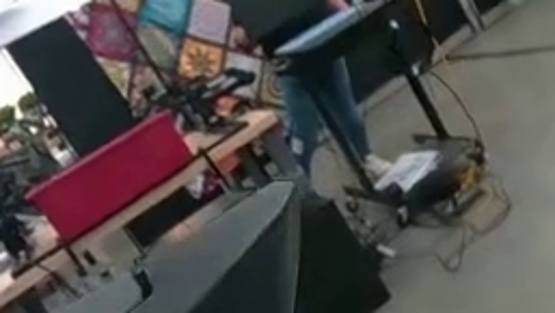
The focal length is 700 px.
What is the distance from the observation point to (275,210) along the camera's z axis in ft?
0.314

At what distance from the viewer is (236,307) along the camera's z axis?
80mm

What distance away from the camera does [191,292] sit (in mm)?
73

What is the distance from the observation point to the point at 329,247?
264.4 centimetres

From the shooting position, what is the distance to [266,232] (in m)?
0.090

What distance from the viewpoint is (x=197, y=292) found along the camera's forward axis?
0.241 feet

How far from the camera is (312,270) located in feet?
8.611

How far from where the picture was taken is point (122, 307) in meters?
0.072
